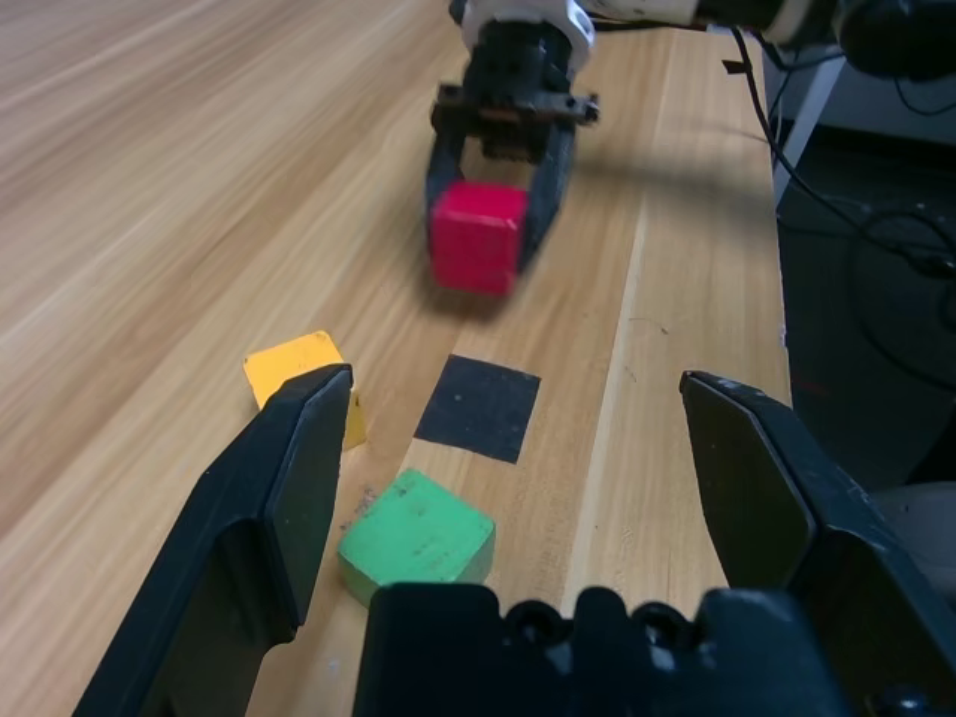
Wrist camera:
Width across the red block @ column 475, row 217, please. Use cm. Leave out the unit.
4.6

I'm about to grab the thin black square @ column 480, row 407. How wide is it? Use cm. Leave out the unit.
4.8

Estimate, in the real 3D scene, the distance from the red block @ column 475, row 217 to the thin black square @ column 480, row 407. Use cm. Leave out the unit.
9.1

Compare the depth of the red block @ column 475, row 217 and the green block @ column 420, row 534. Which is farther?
red block

